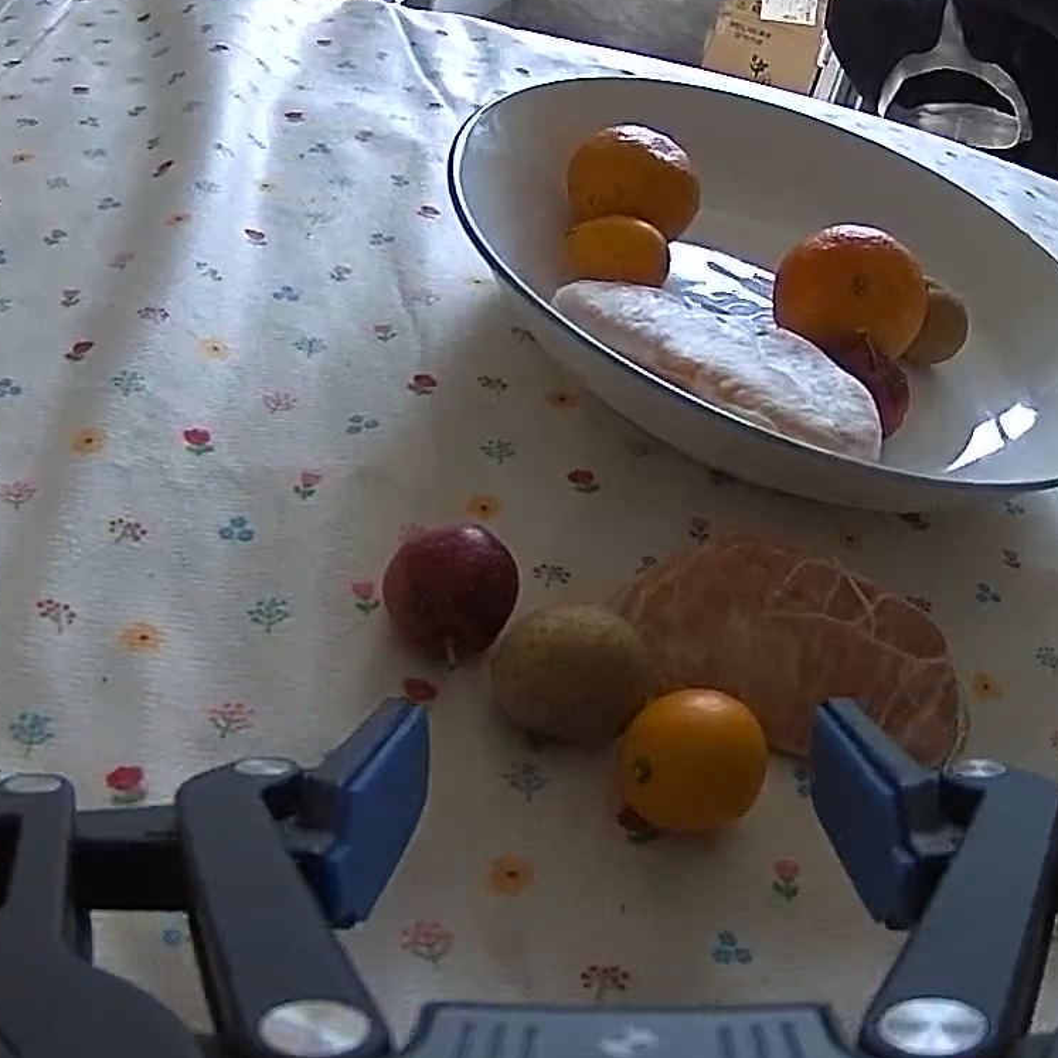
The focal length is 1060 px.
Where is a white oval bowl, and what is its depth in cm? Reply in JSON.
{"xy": [1041, 398], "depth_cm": 30.0}
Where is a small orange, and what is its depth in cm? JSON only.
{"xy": [694, 755], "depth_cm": 17.1}
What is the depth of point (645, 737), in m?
0.173
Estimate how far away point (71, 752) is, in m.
0.157
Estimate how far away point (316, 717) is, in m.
0.179
